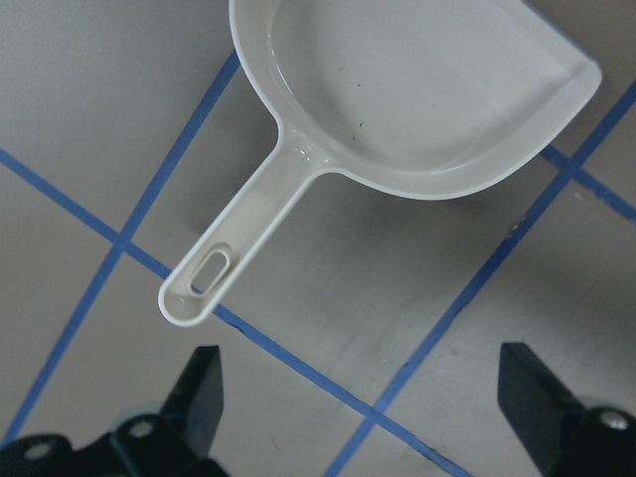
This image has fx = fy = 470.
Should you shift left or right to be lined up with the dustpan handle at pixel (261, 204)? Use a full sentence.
The dustpan handle at pixel (261, 204) is positioned to the gripper's left.
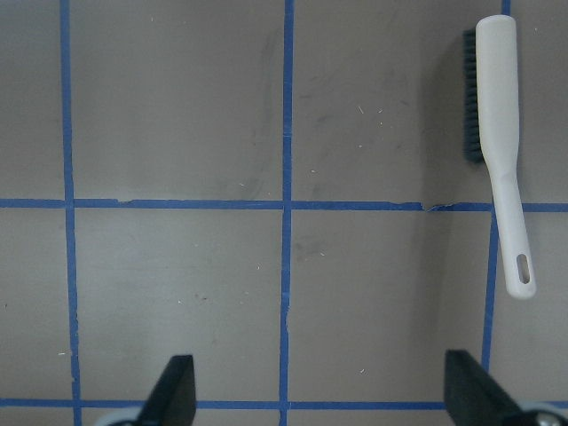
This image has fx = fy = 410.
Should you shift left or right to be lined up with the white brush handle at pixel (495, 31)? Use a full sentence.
The white brush handle at pixel (495, 31) is positioned to the gripper's right.
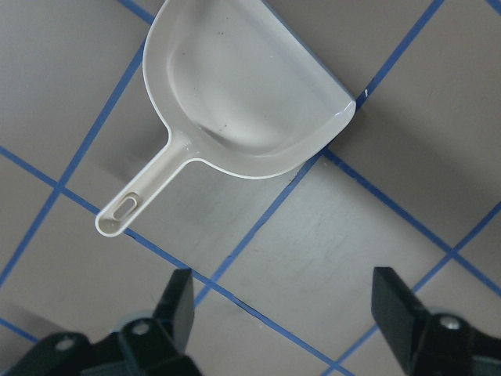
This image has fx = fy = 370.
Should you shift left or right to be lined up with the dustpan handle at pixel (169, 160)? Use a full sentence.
The dustpan handle at pixel (169, 160) is positioned to the gripper's left.
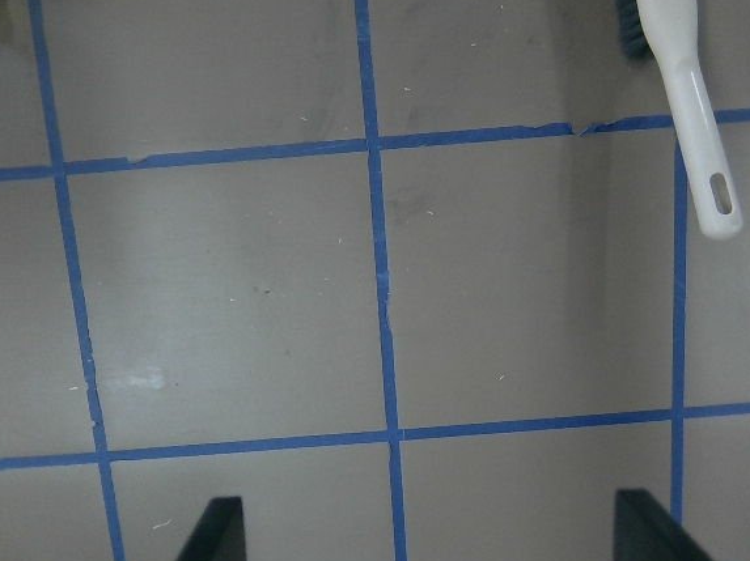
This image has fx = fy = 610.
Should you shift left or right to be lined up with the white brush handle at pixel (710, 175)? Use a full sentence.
The white brush handle at pixel (710, 175) is positioned to the gripper's right.
